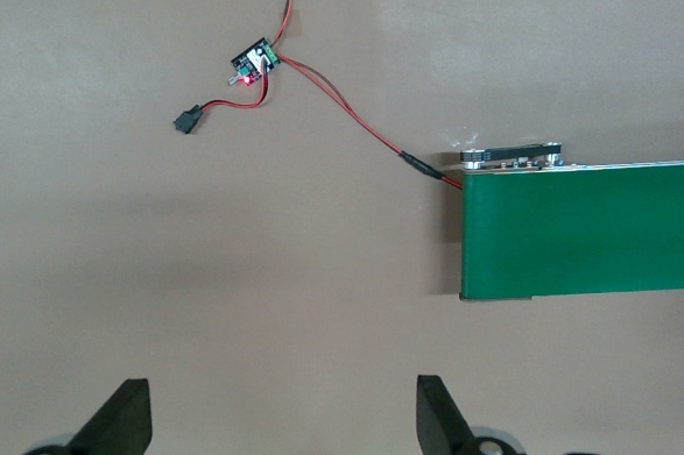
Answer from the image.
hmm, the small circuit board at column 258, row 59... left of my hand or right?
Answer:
left
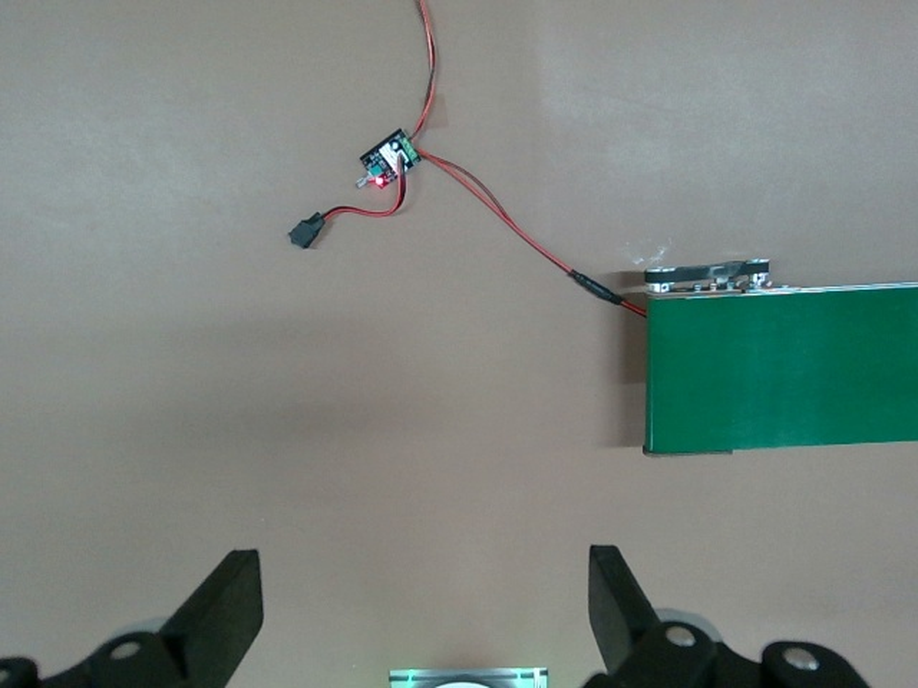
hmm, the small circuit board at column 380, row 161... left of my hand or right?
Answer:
left
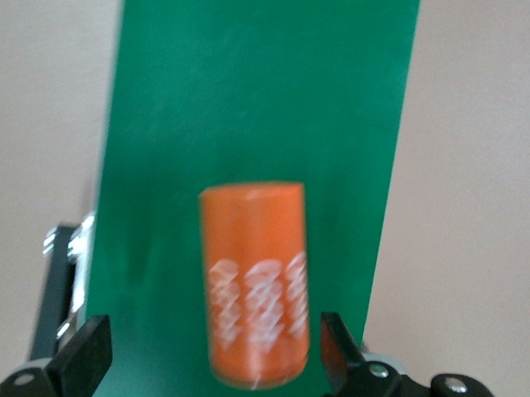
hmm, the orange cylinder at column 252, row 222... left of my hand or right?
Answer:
right
